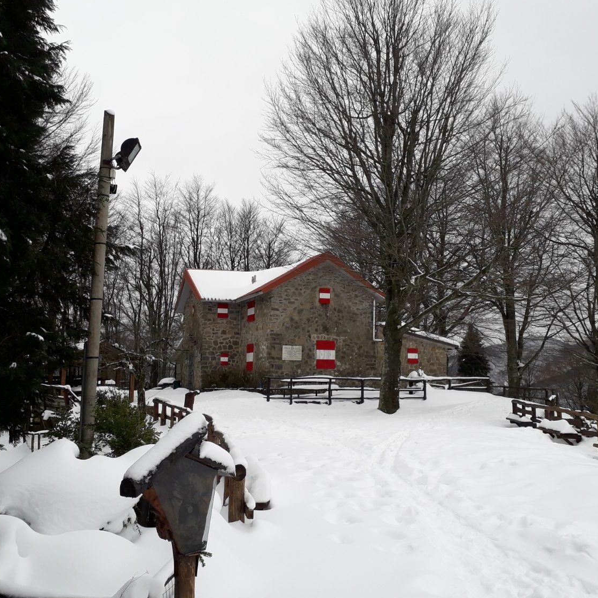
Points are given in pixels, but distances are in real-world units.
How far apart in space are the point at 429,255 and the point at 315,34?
24.2 ft

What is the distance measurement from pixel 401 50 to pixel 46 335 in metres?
12.9

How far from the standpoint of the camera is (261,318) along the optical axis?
21.4 meters

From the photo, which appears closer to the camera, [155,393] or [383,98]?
[383,98]

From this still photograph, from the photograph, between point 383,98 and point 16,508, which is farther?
point 383,98

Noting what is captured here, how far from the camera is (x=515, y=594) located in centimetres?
358

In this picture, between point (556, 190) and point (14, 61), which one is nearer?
point (14, 61)

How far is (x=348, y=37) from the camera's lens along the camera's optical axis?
49.8 feet

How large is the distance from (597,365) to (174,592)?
64.5 ft

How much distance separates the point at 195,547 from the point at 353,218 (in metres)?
12.6

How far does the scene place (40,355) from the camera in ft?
18.1

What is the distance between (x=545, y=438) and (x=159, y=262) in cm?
2852

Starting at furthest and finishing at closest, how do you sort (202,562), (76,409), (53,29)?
(76,409) > (53,29) > (202,562)

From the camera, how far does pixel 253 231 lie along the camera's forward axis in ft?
132

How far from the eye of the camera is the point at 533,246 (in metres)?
15.3

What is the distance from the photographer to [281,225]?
38.6 metres

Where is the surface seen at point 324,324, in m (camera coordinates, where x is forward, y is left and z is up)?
(21.44, -1.06, -1.07)

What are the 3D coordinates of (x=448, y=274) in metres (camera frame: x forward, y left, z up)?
(15.41, -4.38, 0.71)

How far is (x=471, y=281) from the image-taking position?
45.2 feet

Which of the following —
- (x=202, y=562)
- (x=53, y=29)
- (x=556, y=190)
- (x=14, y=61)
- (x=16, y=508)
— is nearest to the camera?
(x=202, y=562)

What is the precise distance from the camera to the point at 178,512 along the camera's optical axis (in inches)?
103

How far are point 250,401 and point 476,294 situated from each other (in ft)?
26.1

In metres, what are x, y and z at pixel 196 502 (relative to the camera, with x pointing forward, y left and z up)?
(2.67, 0.53, -1.05)
